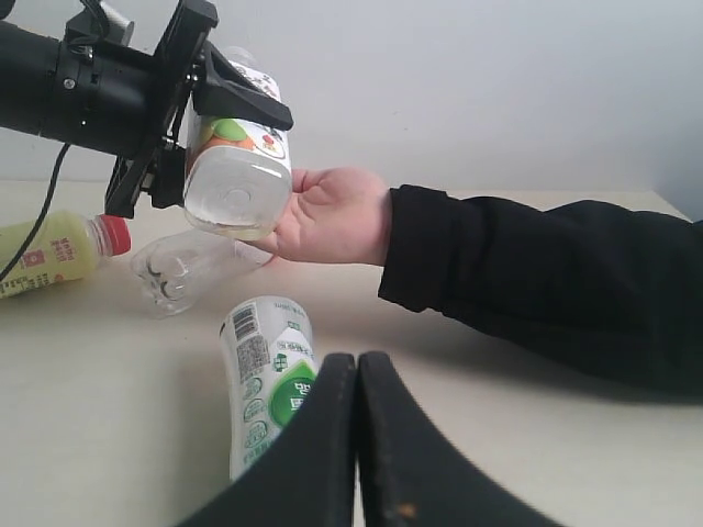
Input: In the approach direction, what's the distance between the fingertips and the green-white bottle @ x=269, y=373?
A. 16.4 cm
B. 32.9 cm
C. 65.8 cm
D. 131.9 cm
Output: A
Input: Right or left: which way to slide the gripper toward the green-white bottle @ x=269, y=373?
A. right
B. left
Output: B
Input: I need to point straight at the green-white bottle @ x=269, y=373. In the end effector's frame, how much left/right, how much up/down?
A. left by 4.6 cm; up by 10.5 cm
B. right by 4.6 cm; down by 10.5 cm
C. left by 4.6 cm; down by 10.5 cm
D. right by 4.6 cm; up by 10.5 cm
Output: C
